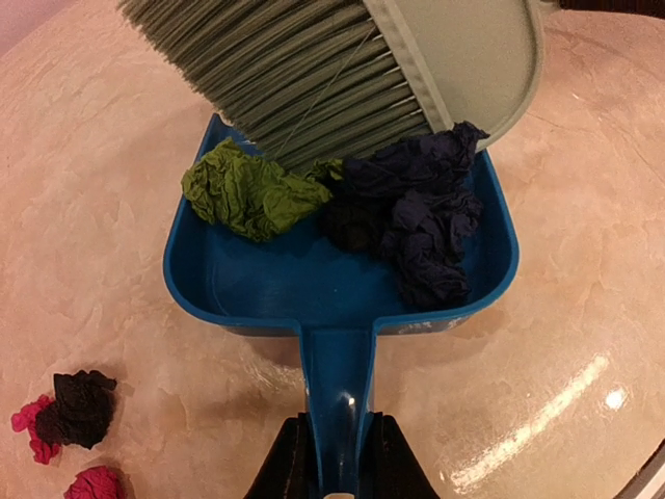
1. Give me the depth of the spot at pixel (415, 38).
3.9 inches.
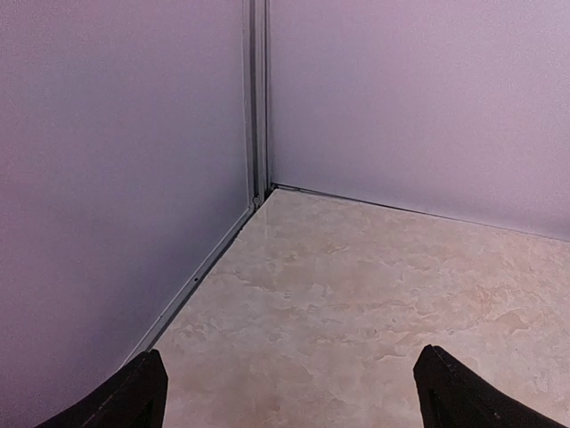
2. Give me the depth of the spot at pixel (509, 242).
14.6 inches.
